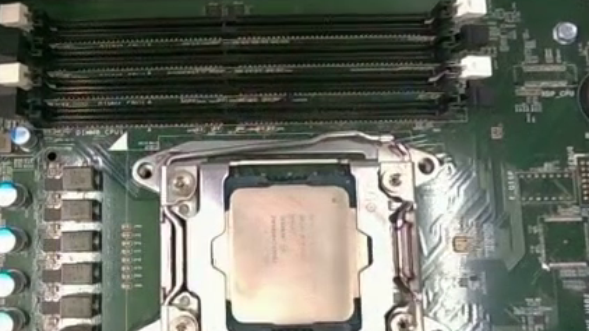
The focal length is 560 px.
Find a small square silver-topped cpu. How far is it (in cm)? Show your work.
Location: (293, 274)
Edges: (292, 185), (292, 324)
Size in pixels = 324 - 185 = 139 px
Actual size: about 4.4 cm
Depth = focal length * actual size / size in pixels = 560 * 4.4 / 139 = 17.7 cm
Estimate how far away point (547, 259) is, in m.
0.182
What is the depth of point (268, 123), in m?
0.187
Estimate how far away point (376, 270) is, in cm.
17.5
